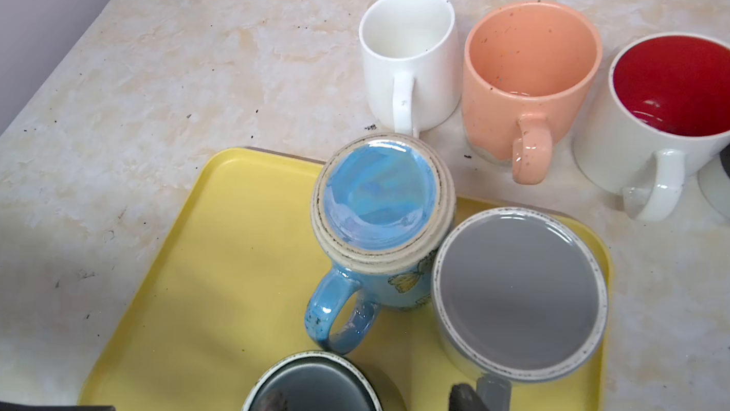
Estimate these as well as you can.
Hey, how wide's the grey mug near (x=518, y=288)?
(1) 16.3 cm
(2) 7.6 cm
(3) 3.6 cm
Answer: 2
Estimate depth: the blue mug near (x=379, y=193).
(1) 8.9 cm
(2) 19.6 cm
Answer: 2
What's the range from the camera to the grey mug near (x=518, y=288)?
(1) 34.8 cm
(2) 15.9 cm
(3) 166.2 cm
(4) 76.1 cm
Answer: 2
